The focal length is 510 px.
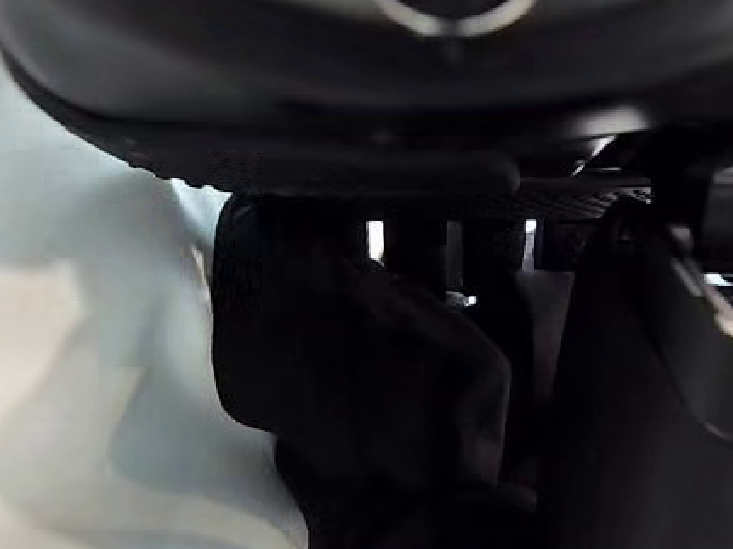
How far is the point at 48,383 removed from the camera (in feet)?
0.261

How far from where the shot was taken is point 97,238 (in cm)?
9.8

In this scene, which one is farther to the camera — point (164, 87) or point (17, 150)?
point (17, 150)

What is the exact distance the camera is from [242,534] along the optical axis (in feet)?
0.342

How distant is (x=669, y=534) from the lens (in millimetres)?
46

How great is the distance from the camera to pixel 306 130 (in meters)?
0.058

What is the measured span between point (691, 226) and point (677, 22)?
1.9cm

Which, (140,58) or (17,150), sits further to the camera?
(17,150)

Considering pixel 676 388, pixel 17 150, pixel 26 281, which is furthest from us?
pixel 17 150

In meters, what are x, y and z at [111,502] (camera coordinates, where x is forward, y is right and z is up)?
(0.101, -0.047, -0.043)

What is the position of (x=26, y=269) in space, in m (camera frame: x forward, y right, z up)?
(0.090, -0.053, 0.000)

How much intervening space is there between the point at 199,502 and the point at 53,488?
0.025 meters

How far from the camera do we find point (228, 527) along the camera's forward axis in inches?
4.11

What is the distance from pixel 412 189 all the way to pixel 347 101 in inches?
0.76

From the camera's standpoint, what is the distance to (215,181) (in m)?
0.073

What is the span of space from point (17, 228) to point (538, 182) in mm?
100

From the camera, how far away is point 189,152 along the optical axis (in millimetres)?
66
